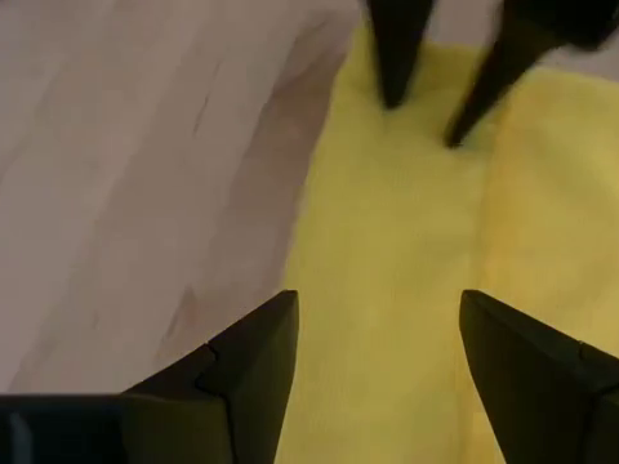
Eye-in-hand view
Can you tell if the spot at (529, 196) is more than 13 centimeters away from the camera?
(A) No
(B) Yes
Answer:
B
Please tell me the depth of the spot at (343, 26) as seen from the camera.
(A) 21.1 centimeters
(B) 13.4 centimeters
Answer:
A
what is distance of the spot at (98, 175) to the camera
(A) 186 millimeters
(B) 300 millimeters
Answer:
A
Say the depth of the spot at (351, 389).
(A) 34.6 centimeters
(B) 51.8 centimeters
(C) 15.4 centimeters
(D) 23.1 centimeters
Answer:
C
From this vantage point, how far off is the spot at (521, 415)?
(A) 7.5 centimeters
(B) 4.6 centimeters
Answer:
A
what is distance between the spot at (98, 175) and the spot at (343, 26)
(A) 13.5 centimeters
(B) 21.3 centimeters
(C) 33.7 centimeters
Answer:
A
